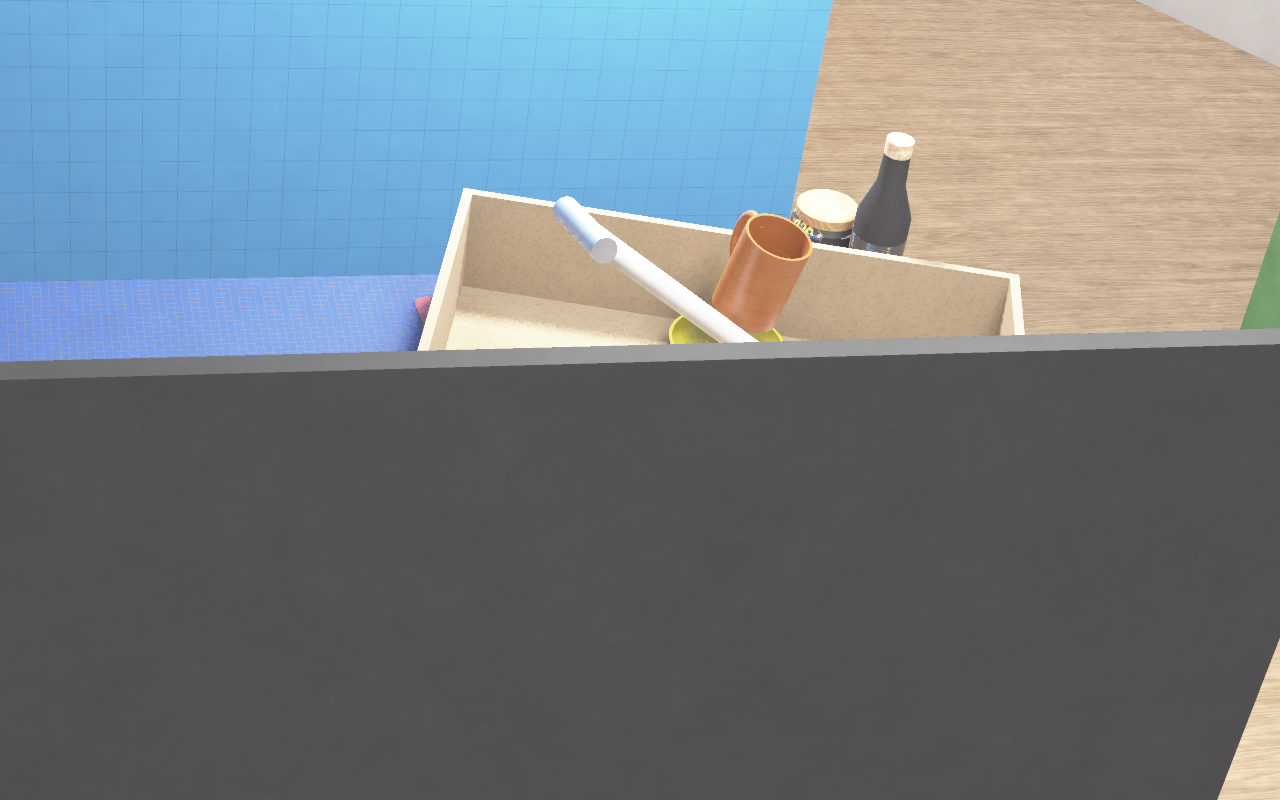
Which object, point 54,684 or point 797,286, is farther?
point 797,286

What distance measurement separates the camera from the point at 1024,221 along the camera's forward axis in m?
4.686

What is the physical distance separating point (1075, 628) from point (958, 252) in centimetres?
275.1

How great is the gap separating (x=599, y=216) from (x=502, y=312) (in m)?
0.149

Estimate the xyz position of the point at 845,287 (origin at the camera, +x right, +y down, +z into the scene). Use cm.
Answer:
(22.1, -12.1, 252.6)

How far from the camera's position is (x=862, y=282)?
252.0cm

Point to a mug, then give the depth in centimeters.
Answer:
(761,270), 236.6 centimeters

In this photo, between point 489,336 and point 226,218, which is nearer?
point 489,336

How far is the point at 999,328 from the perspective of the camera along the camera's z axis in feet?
8.272

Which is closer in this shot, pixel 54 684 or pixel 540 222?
pixel 54 684

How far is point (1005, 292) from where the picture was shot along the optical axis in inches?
98.92

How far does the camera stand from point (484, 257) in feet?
8.338

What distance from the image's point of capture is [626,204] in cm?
300.7

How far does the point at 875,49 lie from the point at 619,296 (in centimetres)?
279.7

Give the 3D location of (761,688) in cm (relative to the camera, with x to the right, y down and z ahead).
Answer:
(9.4, 22.3, 181.7)

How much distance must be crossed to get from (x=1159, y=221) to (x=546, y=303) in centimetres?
249.7

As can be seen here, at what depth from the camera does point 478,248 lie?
2.535m

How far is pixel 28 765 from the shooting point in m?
1.690
